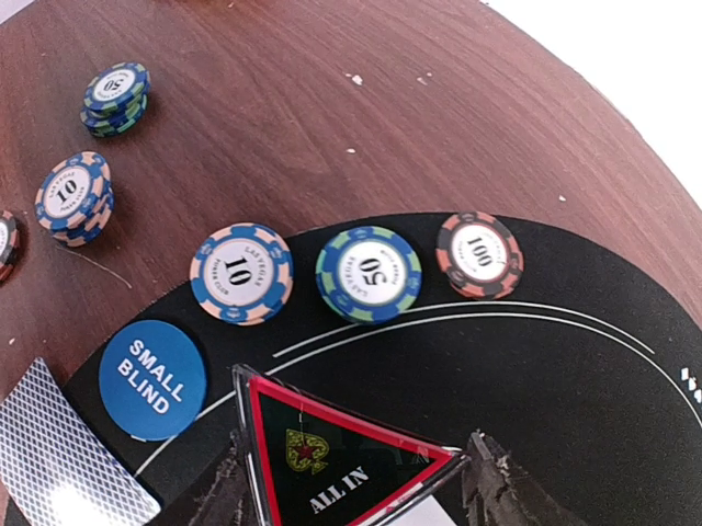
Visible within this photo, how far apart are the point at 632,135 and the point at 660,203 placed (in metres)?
0.062

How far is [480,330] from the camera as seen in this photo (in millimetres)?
154

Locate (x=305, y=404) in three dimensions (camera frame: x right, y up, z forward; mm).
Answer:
(-13, -38, 91)

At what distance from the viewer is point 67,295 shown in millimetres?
138

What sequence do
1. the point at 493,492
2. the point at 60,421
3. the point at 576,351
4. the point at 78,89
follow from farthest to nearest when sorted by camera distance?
1. the point at 78,89
2. the point at 576,351
3. the point at 60,421
4. the point at 493,492

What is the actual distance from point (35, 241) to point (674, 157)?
1.497ft

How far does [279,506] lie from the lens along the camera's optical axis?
3.29 inches

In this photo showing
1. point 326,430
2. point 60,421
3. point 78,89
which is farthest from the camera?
point 78,89

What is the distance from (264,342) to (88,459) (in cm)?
9.5

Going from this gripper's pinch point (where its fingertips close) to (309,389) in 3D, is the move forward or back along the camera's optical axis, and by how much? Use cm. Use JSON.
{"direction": "forward", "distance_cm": 4.6}

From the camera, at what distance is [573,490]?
13.1cm

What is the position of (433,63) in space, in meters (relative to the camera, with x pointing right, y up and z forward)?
(0.051, 0.130, 0.218)

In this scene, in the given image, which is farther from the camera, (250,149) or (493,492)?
(250,149)

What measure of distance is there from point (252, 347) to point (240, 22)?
0.713 ft

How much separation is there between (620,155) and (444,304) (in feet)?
0.621

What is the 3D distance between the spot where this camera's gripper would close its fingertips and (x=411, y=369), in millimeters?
58

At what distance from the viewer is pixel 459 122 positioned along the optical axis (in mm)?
200

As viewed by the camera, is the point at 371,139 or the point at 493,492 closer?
the point at 493,492

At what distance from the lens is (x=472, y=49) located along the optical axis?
0.756 ft

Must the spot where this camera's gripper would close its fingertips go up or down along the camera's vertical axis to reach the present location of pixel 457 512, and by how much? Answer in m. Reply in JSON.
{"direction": "down", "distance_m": 0.049}

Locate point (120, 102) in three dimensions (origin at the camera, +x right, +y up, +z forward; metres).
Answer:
(-0.126, 0.085, 0.159)

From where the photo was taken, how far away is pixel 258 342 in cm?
14.2

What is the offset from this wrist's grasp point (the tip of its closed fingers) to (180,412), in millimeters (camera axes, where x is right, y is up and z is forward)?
(-69, -4, 32)

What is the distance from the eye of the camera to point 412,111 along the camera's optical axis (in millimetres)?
198

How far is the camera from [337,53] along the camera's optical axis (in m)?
0.210

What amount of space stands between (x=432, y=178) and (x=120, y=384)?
17.2 cm

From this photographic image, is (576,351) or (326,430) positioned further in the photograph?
(576,351)
